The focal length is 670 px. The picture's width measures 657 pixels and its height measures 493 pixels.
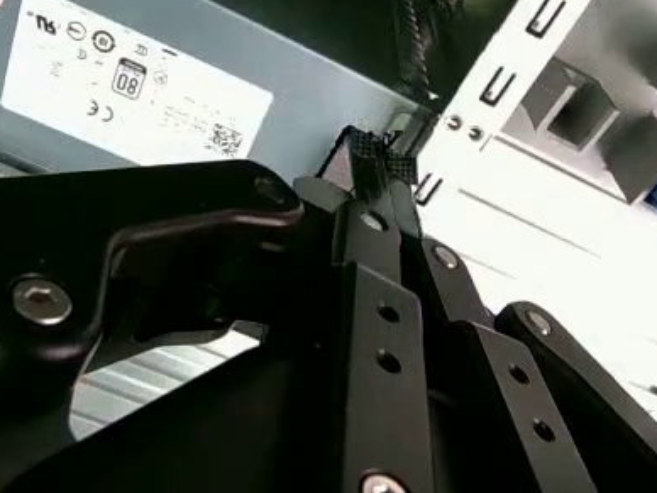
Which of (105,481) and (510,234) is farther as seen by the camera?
(510,234)

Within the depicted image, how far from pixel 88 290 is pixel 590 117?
1.000ft

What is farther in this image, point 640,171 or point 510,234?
point 510,234

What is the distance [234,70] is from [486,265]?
27.3 centimetres

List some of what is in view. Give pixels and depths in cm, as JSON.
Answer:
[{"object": "white sticker", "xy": [136, 83], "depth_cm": 20.3}]

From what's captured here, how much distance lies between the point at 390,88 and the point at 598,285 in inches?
11.48

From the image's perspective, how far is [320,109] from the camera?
20.4 centimetres

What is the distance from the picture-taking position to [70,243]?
81 mm

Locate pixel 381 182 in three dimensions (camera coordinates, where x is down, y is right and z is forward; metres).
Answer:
(-0.014, 0.012, 0.146)

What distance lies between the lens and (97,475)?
63mm

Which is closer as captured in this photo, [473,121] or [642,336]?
[473,121]

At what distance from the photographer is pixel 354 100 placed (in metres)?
0.202

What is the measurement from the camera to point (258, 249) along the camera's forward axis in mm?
109

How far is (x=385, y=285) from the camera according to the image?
0.100m

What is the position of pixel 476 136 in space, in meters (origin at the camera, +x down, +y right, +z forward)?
(-0.032, 0.043, 0.191)

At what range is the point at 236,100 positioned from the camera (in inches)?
8.04

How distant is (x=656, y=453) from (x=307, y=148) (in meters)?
0.142

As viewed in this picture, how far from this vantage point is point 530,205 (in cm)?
40.2
